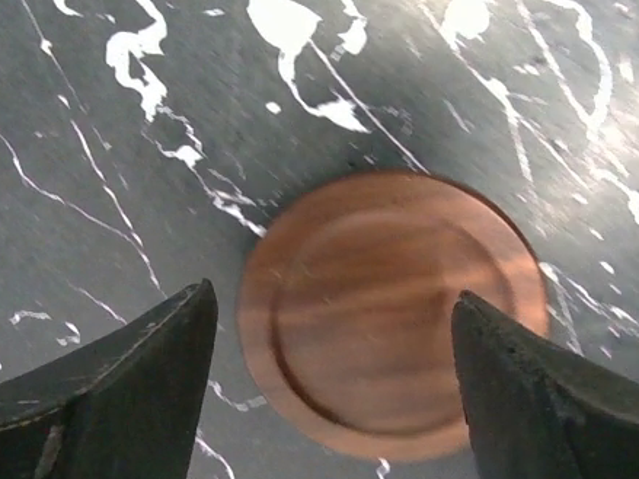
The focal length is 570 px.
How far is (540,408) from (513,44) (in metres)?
0.10

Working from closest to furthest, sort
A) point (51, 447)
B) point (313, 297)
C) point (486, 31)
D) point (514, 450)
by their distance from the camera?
point (51, 447) → point (514, 450) → point (486, 31) → point (313, 297)

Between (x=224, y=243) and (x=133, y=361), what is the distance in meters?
0.07

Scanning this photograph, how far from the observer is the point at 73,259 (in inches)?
6.96

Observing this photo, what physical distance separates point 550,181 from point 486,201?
18 millimetres

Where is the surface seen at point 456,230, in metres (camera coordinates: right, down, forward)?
(0.037, -0.002, 0.154)

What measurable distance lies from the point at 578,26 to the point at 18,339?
0.19 meters

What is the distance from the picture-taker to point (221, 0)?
0.15 m

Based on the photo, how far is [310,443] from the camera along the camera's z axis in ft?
0.61

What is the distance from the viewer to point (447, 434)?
0.17 metres

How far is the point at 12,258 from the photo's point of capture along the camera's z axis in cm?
17.9

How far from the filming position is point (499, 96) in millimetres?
149

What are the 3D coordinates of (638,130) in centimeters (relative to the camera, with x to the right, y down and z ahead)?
(8.4, -2.9, 14.7)

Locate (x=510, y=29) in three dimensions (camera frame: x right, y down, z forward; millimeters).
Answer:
(49, -54, 144)

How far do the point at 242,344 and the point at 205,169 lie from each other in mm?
52

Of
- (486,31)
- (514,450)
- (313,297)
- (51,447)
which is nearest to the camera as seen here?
(51,447)

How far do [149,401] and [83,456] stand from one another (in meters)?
0.03

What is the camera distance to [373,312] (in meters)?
0.16

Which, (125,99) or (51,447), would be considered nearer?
(51,447)

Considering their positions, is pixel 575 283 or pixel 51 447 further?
pixel 575 283

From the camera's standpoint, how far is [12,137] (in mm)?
168

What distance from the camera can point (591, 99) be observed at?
14.6 centimetres

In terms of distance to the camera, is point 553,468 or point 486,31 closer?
point 553,468
